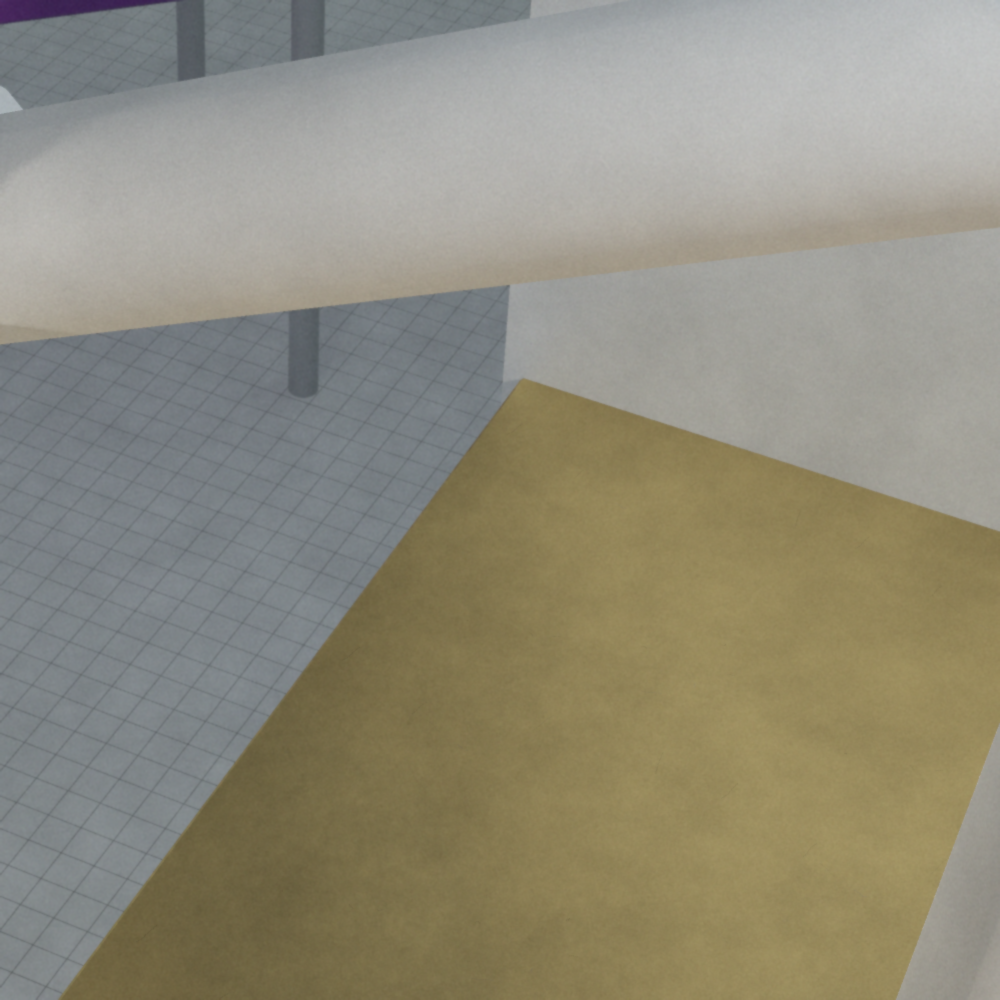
Check which of point <438, 184> and point <4, 29> is farther from the camera.
Answer: Point <4, 29>.
distance from camera to point <656, 283>?
Answer: About 1.35 m.
Compute the depth of point <73, 339> in camera coordinates.
Answer: About 2.48 m.
Tell me: point <762, 268> or point <909, 18>, which is nearer the camera?
Answer: Point <909, 18>.
what depth is point <133, 659> at
Answer: About 2.16 m.
I want to know how far point <656, 283> is from point <762, 268>.
Answer: About 0.06 m.
Judging from the image, how far is point <133, 659> from point <909, 18>?
Answer: About 1.67 m.
